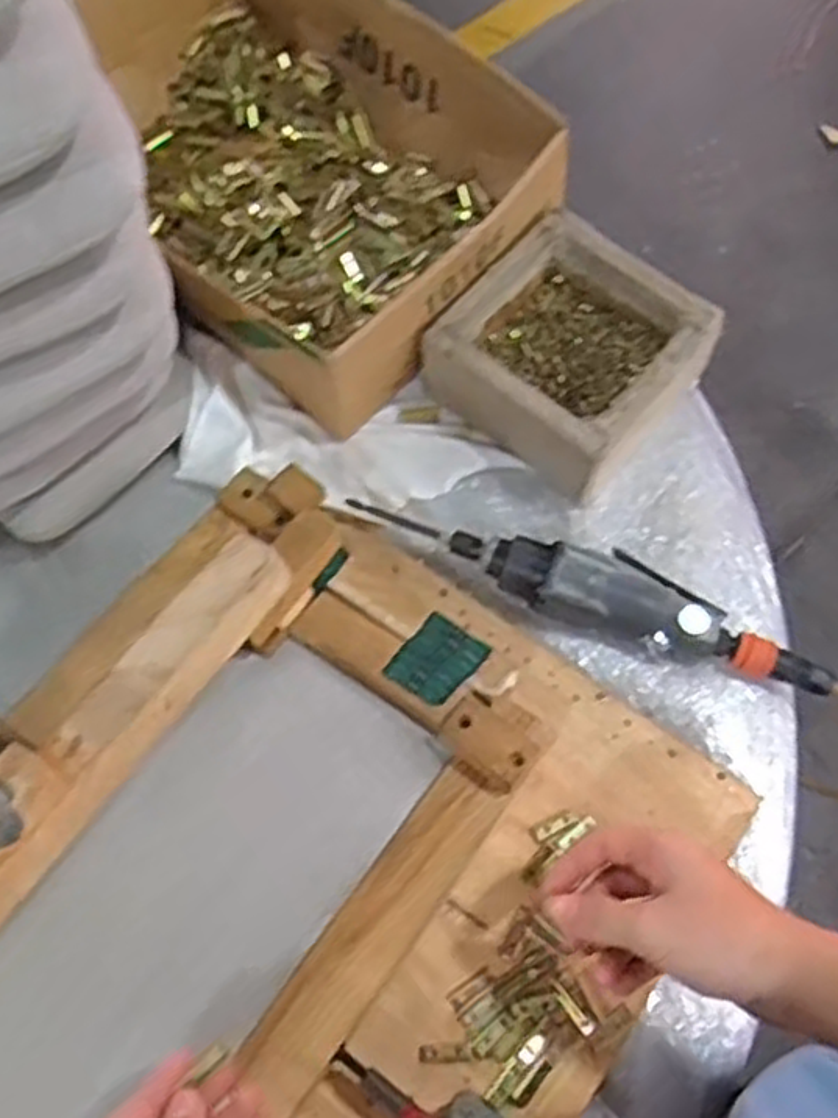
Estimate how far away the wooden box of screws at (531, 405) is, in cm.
77.0
